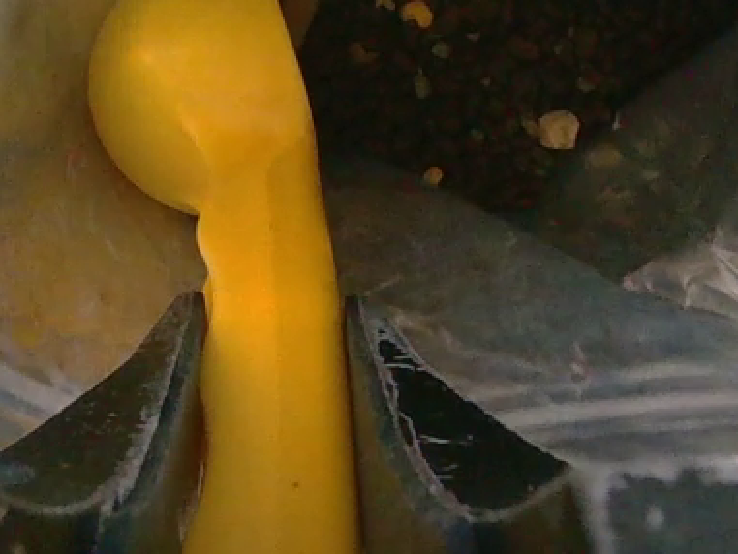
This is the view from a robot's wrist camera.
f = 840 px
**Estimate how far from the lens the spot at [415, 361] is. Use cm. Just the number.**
11.1

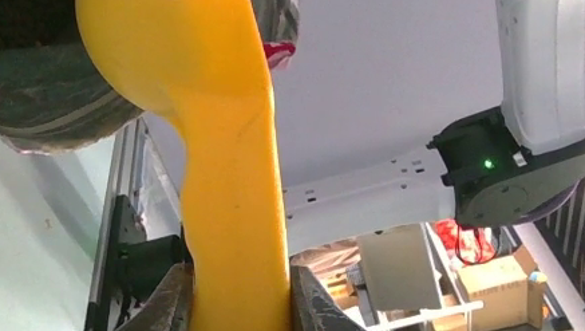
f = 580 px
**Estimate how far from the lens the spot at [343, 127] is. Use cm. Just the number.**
89.2

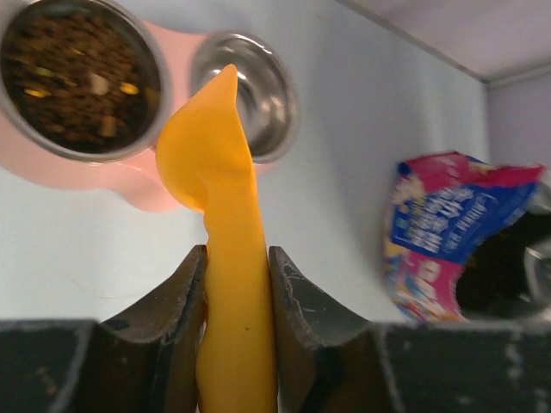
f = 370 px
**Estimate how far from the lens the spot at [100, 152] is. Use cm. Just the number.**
27.6

